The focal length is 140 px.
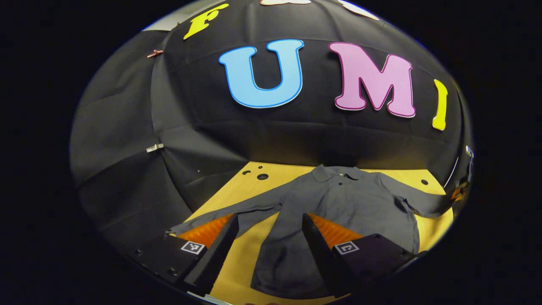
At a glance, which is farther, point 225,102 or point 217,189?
point 217,189

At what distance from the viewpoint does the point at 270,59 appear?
1.203ft

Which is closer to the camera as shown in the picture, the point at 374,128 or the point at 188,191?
the point at 374,128

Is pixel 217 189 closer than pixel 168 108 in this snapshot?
No

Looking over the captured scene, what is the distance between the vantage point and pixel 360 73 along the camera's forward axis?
292 mm

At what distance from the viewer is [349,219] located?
30.0cm

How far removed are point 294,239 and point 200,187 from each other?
0.659 meters

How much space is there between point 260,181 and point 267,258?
380mm

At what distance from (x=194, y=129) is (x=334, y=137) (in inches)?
27.69

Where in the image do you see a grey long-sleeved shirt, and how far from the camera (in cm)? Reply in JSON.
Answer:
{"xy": [338, 203], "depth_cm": 37.9}

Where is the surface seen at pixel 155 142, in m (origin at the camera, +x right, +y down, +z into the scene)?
(-0.628, -0.083, 0.532)

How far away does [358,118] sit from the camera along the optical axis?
1.305 ft

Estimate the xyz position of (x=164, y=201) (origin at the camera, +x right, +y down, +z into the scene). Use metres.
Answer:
(-0.599, 0.288, 0.546)

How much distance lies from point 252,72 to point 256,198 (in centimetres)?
53.1

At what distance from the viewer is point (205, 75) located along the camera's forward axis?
0.466m

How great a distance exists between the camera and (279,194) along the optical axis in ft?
1.551

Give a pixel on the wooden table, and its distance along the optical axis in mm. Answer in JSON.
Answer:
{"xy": [250, 253], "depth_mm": 249}

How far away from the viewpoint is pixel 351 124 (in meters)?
0.424

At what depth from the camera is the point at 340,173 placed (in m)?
0.528
